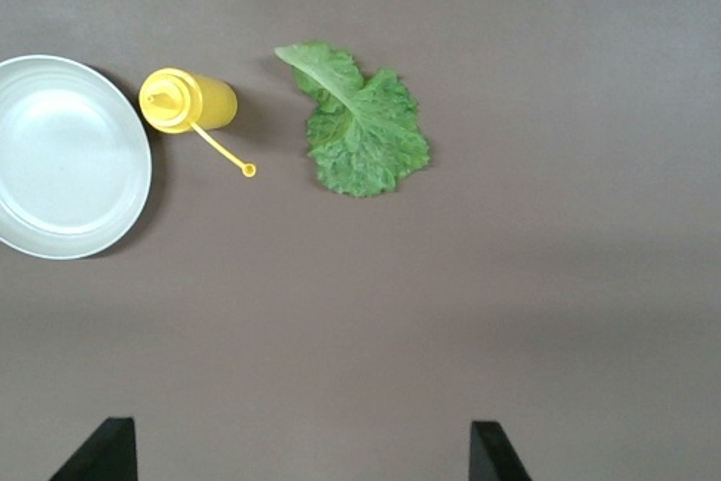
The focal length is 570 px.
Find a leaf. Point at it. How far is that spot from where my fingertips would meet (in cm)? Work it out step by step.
Where the fingertips would meet: at (308, 434), depth: about 16.4 cm
Leaf: at (366, 139), depth: about 54.5 cm
Forward = object depth - fingertip depth = 54.5 - 16.4 = 38.1 cm
Right of the fingertips: about 3.1 cm
Down from the fingertips: about -14.3 cm
Straight-line distance = sqrt(forward^2 + right^2 + down^2) = sqrt(38.1^2 + 3.1^2 + (-14.3)^2) = 40.8 cm
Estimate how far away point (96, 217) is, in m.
0.58
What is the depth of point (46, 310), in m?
0.61
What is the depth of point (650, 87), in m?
0.55
